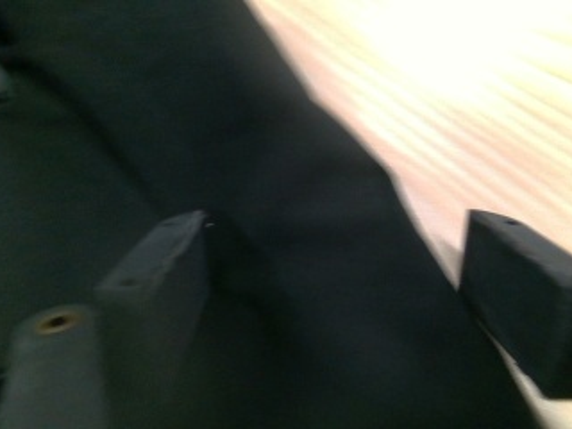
Prompt: Determine whether pixel (538, 272) is positioned at a distance of less than 20cm from the camera.
A) No
B) Yes
Response: B)

Prompt: how far past pixel (93, 351) is pixel (335, 254), depth-wise
A) 8.9cm
B) 13.6cm
Response: A)

Prompt: Please report the distance between the lens and pixel (272, 353).
A) 23.0cm
B) 41.0cm
C) 12.9cm
Response: C)

Prompt: For this image, determine the depth of pixel (40, 113).
A) 31.8cm
B) 19.5cm
Response: B)

Prompt: Given 30cm, is pixel (202, 43) nearer the camera than that?
A) Yes
B) No
Response: A)

